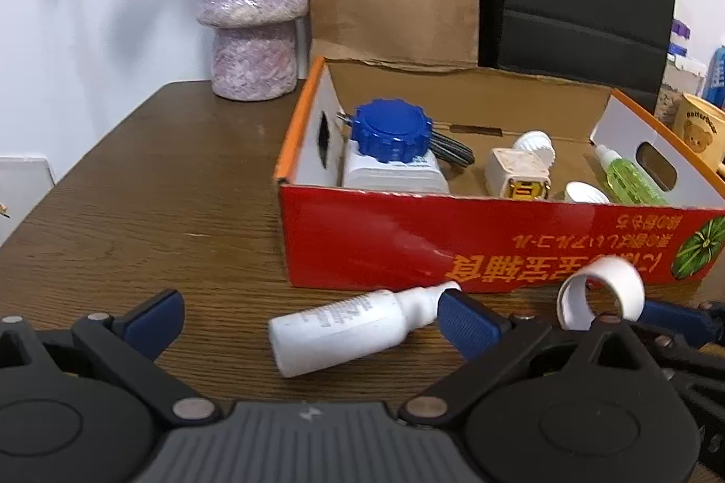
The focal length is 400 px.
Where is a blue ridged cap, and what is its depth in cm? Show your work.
Position in the image: (389, 128)
Endpoints: (351, 130), (431, 130)
Span in pixels = 431 - 351 = 80 px
Real span: about 5.2 cm
Distance from the camera = focal length * real span / span in pixels = 400 * 5.2 / 80 = 26.0 cm
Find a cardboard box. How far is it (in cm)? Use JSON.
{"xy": [345, 239], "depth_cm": 19.3}
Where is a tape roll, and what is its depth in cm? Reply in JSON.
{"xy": [614, 272], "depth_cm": 14.7}
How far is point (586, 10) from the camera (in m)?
0.341
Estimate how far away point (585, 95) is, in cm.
34.6
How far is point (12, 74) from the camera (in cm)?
59.3
